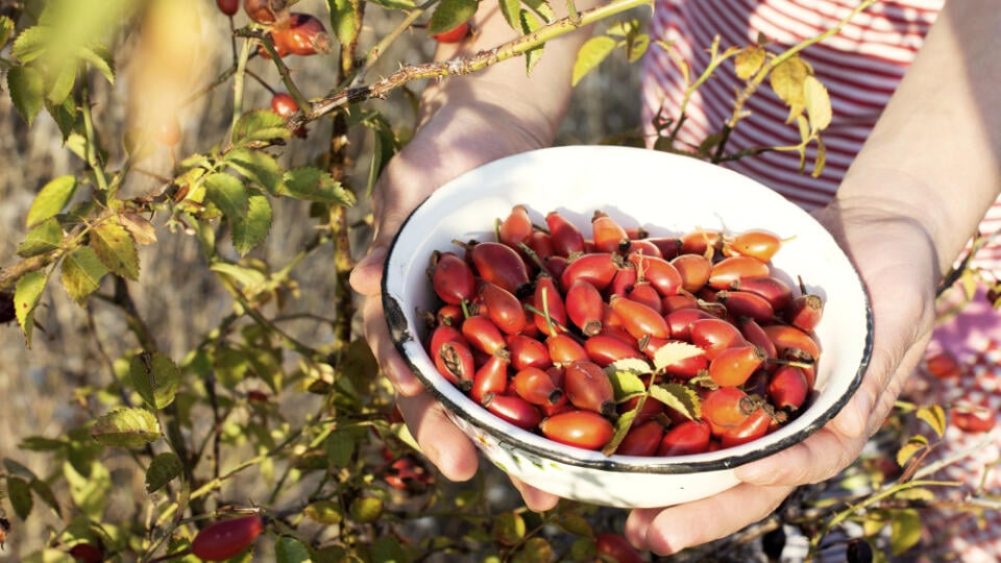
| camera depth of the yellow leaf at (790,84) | 62.2 cm |
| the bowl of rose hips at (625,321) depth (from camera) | 60.2 cm |
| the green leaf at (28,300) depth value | 50.9 cm |
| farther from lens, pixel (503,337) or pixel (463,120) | pixel (463,120) |
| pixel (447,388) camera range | 55.5 cm |
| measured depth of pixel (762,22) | 81.6 cm |
